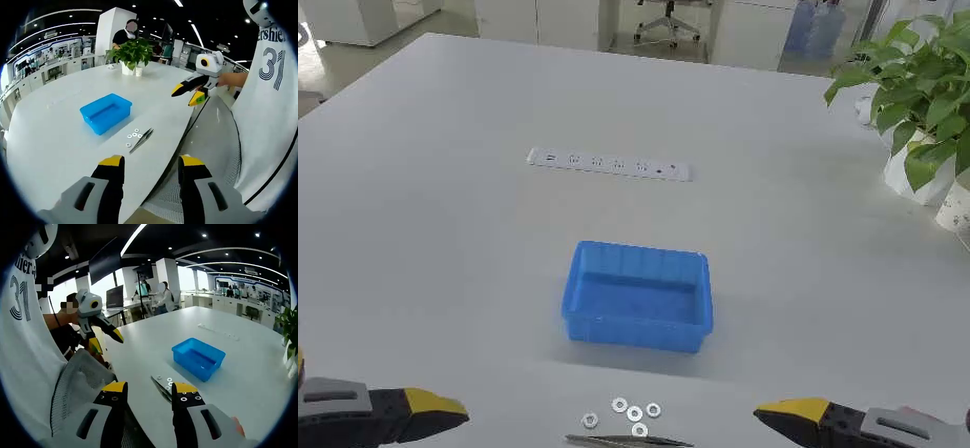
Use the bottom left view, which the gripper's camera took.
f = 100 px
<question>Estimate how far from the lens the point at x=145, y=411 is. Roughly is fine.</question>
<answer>The camera sees the point at x=145, y=411 at a depth of 8 inches.</answer>
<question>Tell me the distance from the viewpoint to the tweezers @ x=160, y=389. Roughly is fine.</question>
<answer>The tweezers @ x=160, y=389 sits 10 inches from the camera.</answer>
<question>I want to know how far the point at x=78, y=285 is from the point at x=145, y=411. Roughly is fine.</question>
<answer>The point at x=78, y=285 and the point at x=145, y=411 are 173 inches apart.</answer>
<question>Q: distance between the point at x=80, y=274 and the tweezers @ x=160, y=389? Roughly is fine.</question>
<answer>From the point at x=80, y=274 to the tweezers @ x=160, y=389 it is 176 inches.</answer>
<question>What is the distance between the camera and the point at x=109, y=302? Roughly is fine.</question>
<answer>The distance between the lens and the point at x=109, y=302 is 39 inches.</answer>
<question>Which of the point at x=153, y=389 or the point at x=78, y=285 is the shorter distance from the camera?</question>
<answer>Looking at the point at x=153, y=389 and the point at x=78, y=285, what sits nearer the lens is the point at x=153, y=389.</answer>
